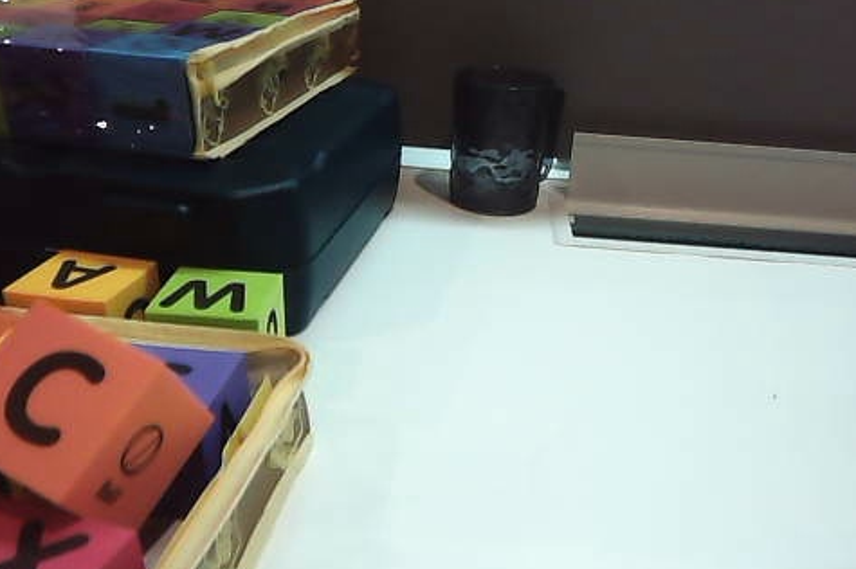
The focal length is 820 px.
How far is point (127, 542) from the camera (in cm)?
24.1
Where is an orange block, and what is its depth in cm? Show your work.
Location: (78, 415)
Opposite edges: (31, 489), (128, 344)
Size in the image = √((128 - 31)² + (489 - 344)²) = 174 px
True size ≈ 5.0 cm
Distance from the camera = focal length × true size / size in the image = 820 × 5.0 / 174 = 23.6 cm
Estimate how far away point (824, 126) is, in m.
0.687
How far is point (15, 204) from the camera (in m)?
0.416
